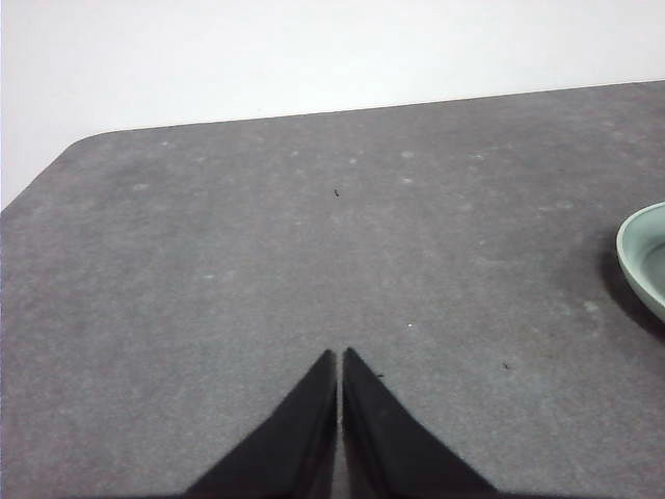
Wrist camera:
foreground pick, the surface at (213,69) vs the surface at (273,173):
surface at (273,173)
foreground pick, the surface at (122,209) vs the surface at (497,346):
surface at (497,346)
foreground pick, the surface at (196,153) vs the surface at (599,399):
surface at (599,399)
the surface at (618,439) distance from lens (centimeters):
23
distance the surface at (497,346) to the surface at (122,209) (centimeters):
37
